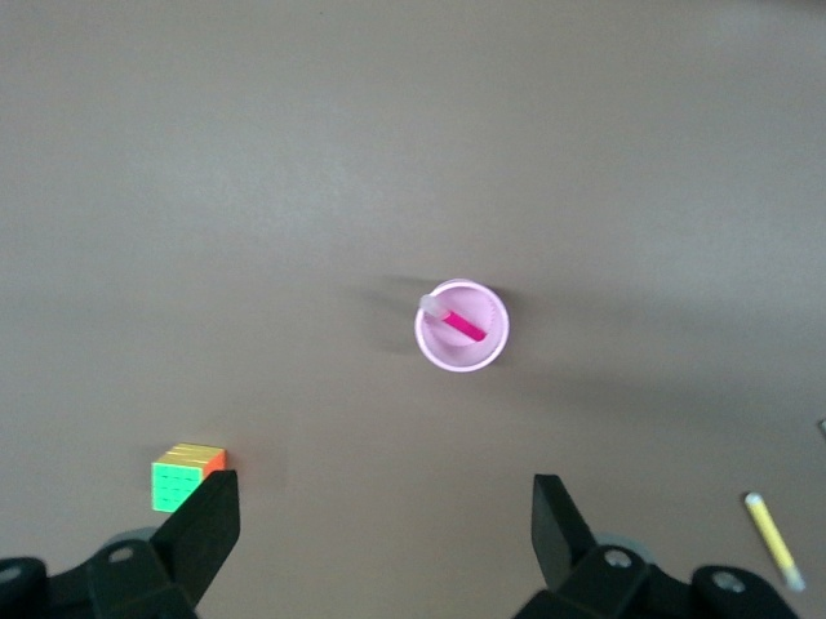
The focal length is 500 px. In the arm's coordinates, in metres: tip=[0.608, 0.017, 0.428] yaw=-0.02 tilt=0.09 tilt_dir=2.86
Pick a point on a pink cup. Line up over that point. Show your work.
Pink cup: at (452, 351)
Going straight down, the gripper lands at: (436, 353)
Error right in the picture ≈ 0.015 m
Error up in the picture ≈ -0.005 m
Picture right, in the arm's axes = (cos(yaw), sin(yaw)) = (cos(-0.02), sin(-0.02)) = (1.000, -0.020)
Picture up, in the arm's axes = (-sin(yaw), cos(yaw)) = (0.020, 1.000)
Move = error right × picture right + error up × picture up = 0.015 × (1.000, -0.020) + (-0.005) × (0.020, 1.000) = (0.015, -0.005) m
New position = tip + move = (0.608, 0.017) + (0.015, -0.005) = (0.623, 0.012) m
Length of the move = √(0.015² + (-0.005)²) = 0.016 m
Already lined up (within 0.02 m)? 0.016 < 0.02, so yes
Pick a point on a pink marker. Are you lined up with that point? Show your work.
Pink marker: at (431, 306)
Going straight down, the gripper lands at: (436, 353)
Error right in the picture ≈ -0.003 m
Error up in the picture ≈ 0.050 m
Picture right, in the arm's axes = (cos(yaw), sin(yaw)) = (cos(-0.02), sin(-0.02)) = (1.000, -0.020)
Picture up, in the arm's axes = (-sin(yaw), cos(yaw)) = (0.020, 1.000)
Move = error right × picture right + error up × picture up = -0.003 × (1.000, -0.020) + 0.050 × (0.020, 1.000) = (-0.002, 0.050) m
New position = tip + move = (0.608, 0.017) + (-0.002, 0.050) = (0.606, 0.067) m
Length of the move = √((-0.002)² + 0.050²) = 0.050 m
Lined up (within 0.02 m)? 0.050 ≥ 0.02, so no
